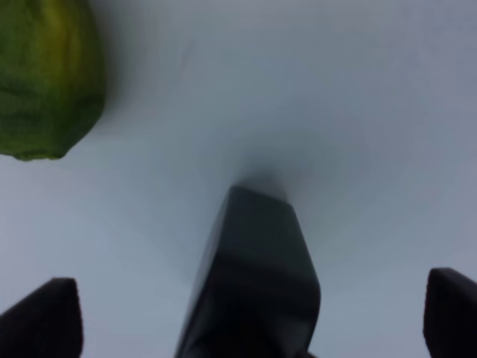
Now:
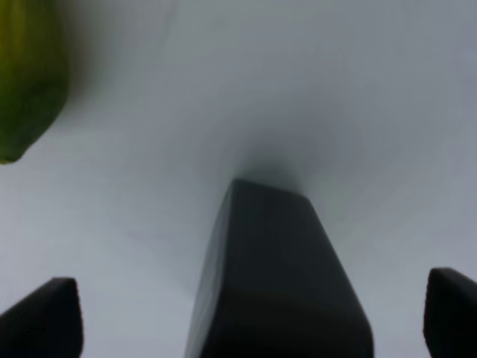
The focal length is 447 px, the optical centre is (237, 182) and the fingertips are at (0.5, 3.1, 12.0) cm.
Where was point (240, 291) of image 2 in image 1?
[228, 254]
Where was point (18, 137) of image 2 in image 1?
[65, 138]
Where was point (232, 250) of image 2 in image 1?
[225, 235]
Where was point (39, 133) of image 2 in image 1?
[80, 136]
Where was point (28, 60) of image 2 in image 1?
[79, 81]
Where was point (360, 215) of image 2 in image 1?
[338, 222]
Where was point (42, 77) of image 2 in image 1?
[88, 94]
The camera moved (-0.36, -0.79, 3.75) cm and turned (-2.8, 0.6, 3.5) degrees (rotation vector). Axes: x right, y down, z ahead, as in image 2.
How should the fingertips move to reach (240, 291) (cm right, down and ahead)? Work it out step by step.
In image 1: (228, 254)
Lens distortion: small
With the camera's turn undone = (228, 254) rotated by (2.8, -0.6, -3.5) degrees = (227, 232)
Parallax in y = 232 - 291 = -59 px
Pixels from centre = 232 - 182 = 50 px
Depth = (focal length * move down - pixels from centre * move ahead) / parallax = (447 * (-0.79) - 50 * 3.75) / (-59) = (-353.13 - 187.5) / (-59) = -540.63 / (-59) = 9.2 cm
Right of the camera = (x - centre x) * depth / focal length = (240 - 237) * 9.2 / 447 = 0.1 cm
Down from the camera = (y - centre y) * depth / focal length = (291 - 182) * 9.2 / 447 = 2.2 cm
From the fingertips = (right, down, depth) - fingertips = (0.1, 2.2, 9.2) - (0.5, 3.1, 12.0) = (-0.4, -0.9, -2.8) cm
If I closed now, would that point be between the fingertips? no
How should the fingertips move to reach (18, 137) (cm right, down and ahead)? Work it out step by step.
In image 1: (65, 138)
Lens distortion: small
With the camera's turn undone = (65, 138) rotated by (2.8, -0.6, -3.5) degrees = (56, 126)
Parallax in x = 56 - 18 = 38 px
Pixels from centre = 56 - 237 = -181 px
Depth = (focal length * move right - pixels from centre * move ahead) / parallax = (447 * (-0.36) - (-181) * 3.75) / 38 = (-160.92 - (-678.75)) / 38 = 517.83 / 38 = 13.6 cm
Right of the camera = (x - centre x) * depth / focal length = (18 - 237) * 13.6 / 447 = -6.7 cm
Down from the camera = (y - centre y) * depth / focal length = (137 - 182) * 13.6 / 447 = -1.4 cm
From the fingertips = (right, down, depth) - fingertips = (-6.7, -1.4, 13.6) - (0.5, 3.1, 12.0) = (-7.2, -4.5, 1.6) cm
If I closed now, would that point be between the fingertips? no
